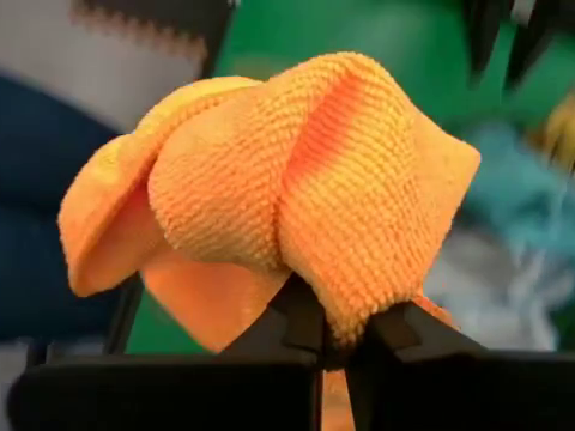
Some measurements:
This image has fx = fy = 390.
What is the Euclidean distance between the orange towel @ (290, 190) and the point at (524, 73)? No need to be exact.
About 0.31 m.

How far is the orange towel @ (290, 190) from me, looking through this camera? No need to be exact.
About 0.08 m.

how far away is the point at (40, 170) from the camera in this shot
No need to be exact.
About 0.48 m.

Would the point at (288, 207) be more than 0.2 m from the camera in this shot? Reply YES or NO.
NO.

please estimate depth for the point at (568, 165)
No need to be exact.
About 0.41 m.

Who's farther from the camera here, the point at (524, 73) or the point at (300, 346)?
The point at (524, 73).

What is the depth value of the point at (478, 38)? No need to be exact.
About 0.30 m.

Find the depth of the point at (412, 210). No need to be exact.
About 0.08 m.

